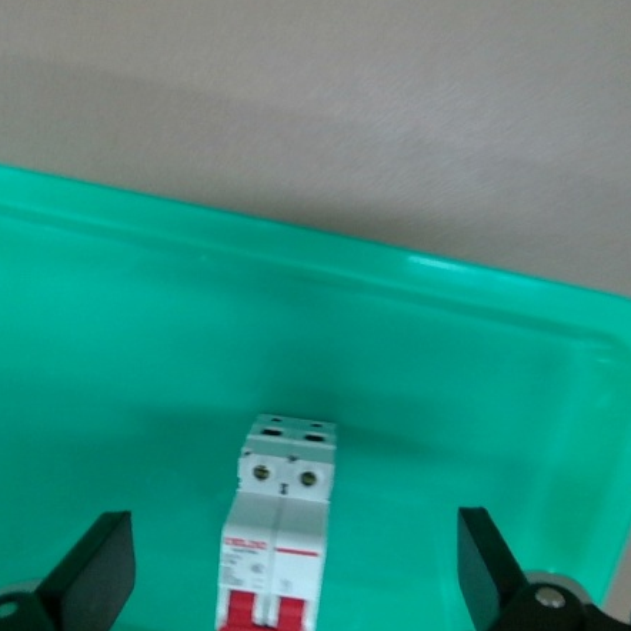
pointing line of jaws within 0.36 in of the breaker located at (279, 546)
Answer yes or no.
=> No.
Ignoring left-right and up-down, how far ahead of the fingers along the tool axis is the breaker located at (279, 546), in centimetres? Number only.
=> 2.0
